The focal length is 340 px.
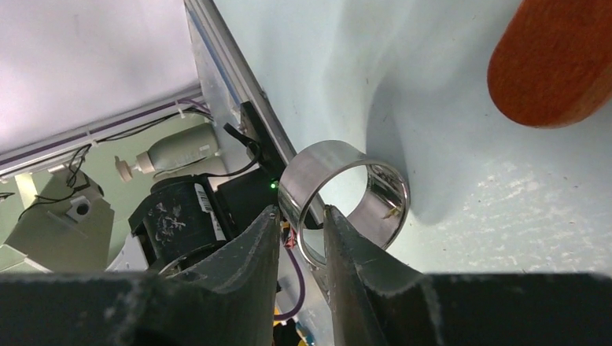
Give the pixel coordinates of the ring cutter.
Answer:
[317,163]

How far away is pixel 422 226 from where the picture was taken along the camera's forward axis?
6.72 inches

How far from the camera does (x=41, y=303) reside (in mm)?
33

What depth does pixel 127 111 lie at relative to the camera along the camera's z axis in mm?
618

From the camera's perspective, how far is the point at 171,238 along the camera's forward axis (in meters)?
0.294

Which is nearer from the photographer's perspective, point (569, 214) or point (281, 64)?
point (569, 214)

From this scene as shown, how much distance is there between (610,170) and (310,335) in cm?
64.9

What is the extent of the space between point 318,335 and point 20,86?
58.9 centimetres

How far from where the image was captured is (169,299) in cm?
3.3

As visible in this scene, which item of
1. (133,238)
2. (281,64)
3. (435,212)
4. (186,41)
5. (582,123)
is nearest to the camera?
(582,123)

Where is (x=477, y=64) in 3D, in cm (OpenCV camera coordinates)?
(5.4, -3.4, 10.6)

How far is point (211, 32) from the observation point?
1.310 ft

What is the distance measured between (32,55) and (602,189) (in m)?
0.578

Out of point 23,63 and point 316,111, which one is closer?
point 316,111

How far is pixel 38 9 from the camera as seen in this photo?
0.385 metres

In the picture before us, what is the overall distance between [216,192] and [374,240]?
0.667 ft

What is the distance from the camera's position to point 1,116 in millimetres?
495

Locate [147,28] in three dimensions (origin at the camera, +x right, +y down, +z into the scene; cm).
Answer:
(-23.0, -21.0, 48.3)
